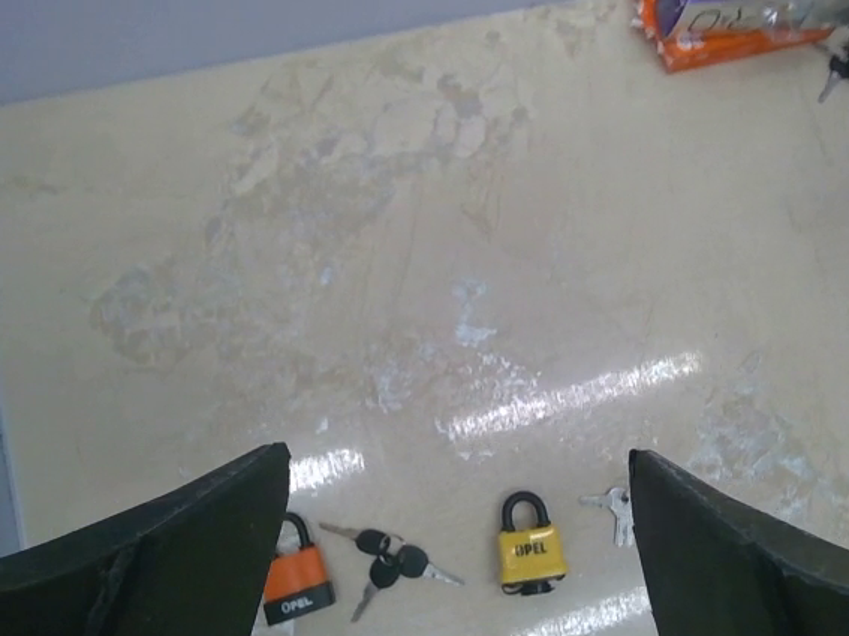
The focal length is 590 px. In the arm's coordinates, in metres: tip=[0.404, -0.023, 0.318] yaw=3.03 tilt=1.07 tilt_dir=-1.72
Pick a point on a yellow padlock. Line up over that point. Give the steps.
Yellow padlock: at (530, 552)
Going straight down, the gripper lands at: (443, 486)
Error right in the image ≈ 0.063 m
Error up in the image ≈ -0.046 m
Image right, in the arm's axes = (cos(yaw), sin(yaw)) = (cos(3.03), sin(3.03)) = (-0.994, 0.111)
Image up, in the arm's axes = (-sin(yaw), cos(yaw)) = (-0.111, -0.994)
Move = error right × image right + error up × image up = 0.063 × (-0.994, 0.111) + (-0.046) × (-0.111, -0.994) = (-0.058, 0.053) m
Goal = tip + move = (0.404, -0.023) + (-0.058, 0.053) = (0.346, 0.030) m
Length of the move = √((-0.058)² + 0.053²) = 0.079 m
Already lined up (within 0.02 m)? 0.079 ≥ 0.02, so no
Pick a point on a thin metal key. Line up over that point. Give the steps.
Thin metal key: at (617, 500)
Going straight down, the gripper lands at: (443, 486)
Error right in the image ≈ 0.135 m
Error up in the image ≈ -0.009 m
Image right, in the arm's axes = (cos(yaw), sin(yaw)) = (cos(3.03), sin(3.03)) = (-0.994, 0.111)
Image up, in the arm's axes = (-sin(yaw), cos(yaw)) = (-0.111, -0.994)
Move = error right × image right + error up × image up = 0.135 × (-0.994, 0.111) + (-0.009) × (-0.111, -0.994) = (-0.133, 0.024) m
Goal = tip + move = (0.404, -0.023) + (-0.133, 0.024) = (0.271, 0.001) m
Length of the move = √((-0.133)² + 0.024²) = 0.135 m
Already lined up (within 0.02 m)? 0.135 ≥ 0.02, so no
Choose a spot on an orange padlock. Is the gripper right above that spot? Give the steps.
Orange padlock: at (297, 590)
Going straight down, the gripper lands at: (443, 486)
Error right in the image ≈ -0.098 m
Error up in the image ≈ -0.070 m
Image right, in the arm's axes = (cos(yaw), sin(yaw)) = (cos(3.03), sin(3.03)) = (-0.994, 0.111)
Image up, in the arm's axes = (-sin(yaw), cos(yaw)) = (-0.111, -0.994)
Move = error right × image right + error up × image up = -0.098 × (-0.994, 0.111) + (-0.070) × (-0.111, -0.994) = (0.105, 0.059) m
Goal = tip + move = (0.404, -0.023) + (0.105, 0.059) = (0.509, 0.036) m
Length of the move = √(0.105² + 0.059²) = 0.120 m
Lined up (within 0.02 m)? 0.120 ≥ 0.02, so no
